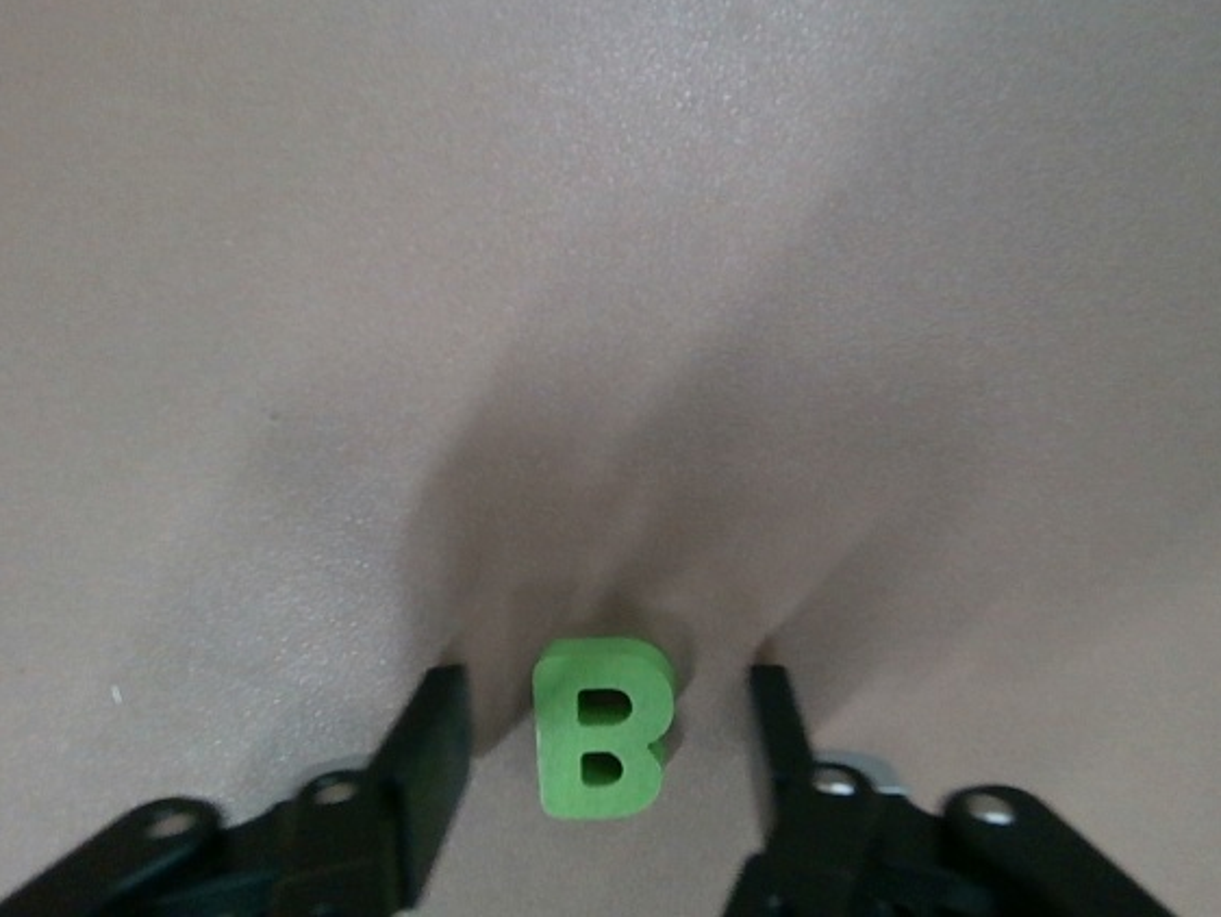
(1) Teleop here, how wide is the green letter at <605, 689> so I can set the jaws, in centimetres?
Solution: 2.3 centimetres
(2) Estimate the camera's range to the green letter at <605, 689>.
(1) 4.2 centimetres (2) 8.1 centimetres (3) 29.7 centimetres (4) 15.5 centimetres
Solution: (4) 15.5 centimetres
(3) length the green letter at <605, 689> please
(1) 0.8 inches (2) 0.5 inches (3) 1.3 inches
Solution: (3) 1.3 inches
